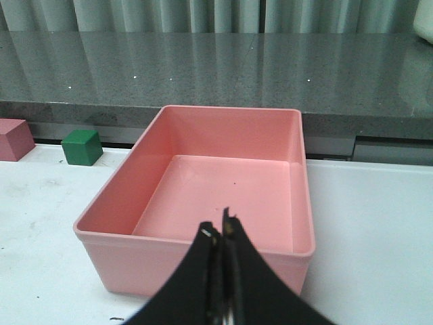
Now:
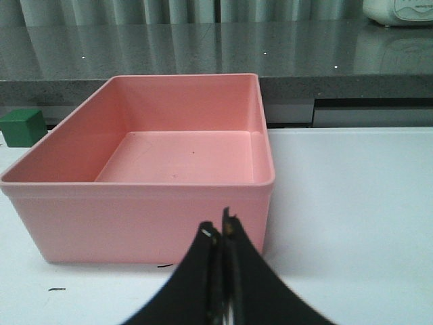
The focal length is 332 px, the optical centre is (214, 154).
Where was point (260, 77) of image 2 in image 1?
[303, 113]
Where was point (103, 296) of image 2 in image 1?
out of view
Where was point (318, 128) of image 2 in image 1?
[359, 163]
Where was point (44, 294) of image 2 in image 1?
[106, 322]
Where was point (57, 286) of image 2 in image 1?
[117, 315]
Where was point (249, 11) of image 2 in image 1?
[294, 22]
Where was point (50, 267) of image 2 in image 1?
[110, 295]
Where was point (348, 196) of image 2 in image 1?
[383, 246]
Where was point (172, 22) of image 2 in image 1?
[217, 31]
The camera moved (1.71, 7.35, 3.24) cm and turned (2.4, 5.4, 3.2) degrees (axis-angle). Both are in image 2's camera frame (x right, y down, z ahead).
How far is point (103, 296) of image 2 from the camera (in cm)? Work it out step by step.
Match in image 1: out of view, so can't triangulate
Depth by eye ≈ 30.1 cm
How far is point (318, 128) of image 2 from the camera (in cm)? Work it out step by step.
Match in image 1: (359, 163)
Lens distortion: small
With the camera's turn undone = (359, 163) rotated by (-2.4, -5.4, -3.2) degrees = (324, 169)
Disparity in y = 169 - 128 = 41 px
Pixels from centre = 169 - 154 = 15 px
Depth = (focal length · move down - pixels from centre · move ahead) / disparity = (332 · 7.35 - 15 · 3.24) / 41 = (2440.2 - 48.6) / 41 = 2391.6 / 41 = 58.3 cm
